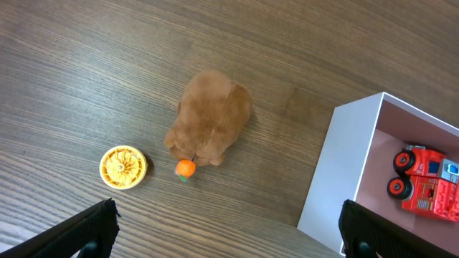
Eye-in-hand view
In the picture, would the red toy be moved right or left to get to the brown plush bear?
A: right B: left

B

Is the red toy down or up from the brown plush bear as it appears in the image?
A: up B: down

B

